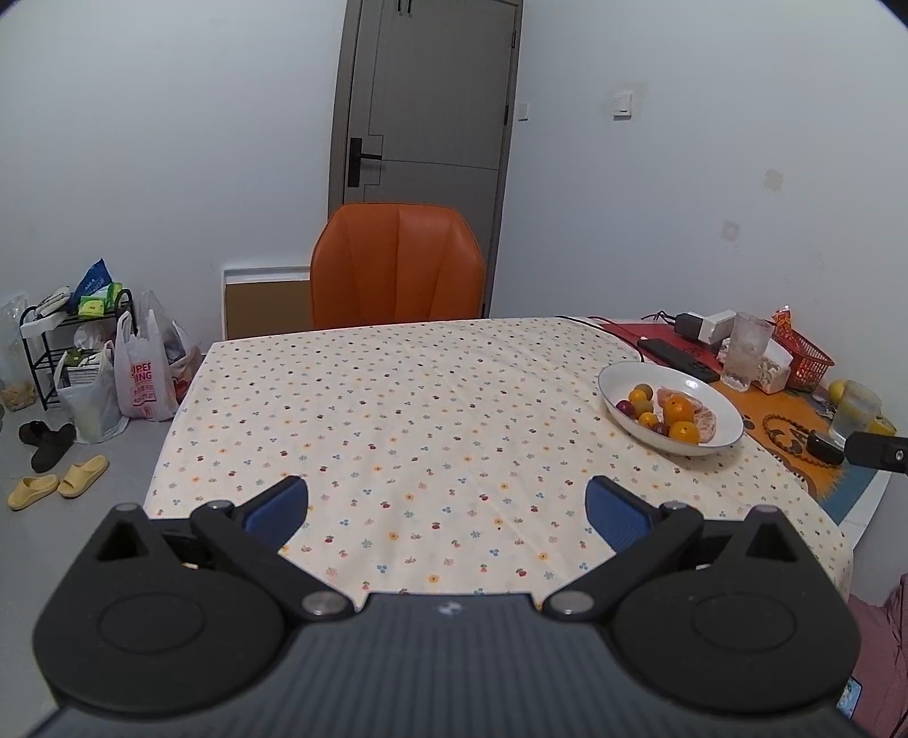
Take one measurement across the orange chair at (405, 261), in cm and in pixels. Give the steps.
Real size ≈ 46.0 cm
Opposite edges: (309, 268), (482, 256)
Apparent size = sqrt((482 - 309)^2 + (268 - 256)^2) = 173 px
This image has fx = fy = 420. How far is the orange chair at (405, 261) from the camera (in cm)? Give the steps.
Depth = focal length * real size / apparent size = 420 * 46.0 / 173 = 111.7 cm
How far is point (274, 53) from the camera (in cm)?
131.8
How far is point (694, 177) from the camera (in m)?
0.970
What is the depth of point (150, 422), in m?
1.507
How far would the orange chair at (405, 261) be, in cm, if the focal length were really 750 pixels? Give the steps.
Depth = focal length * real size / apparent size = 750 * 46.0 / 173 = 199.4 cm
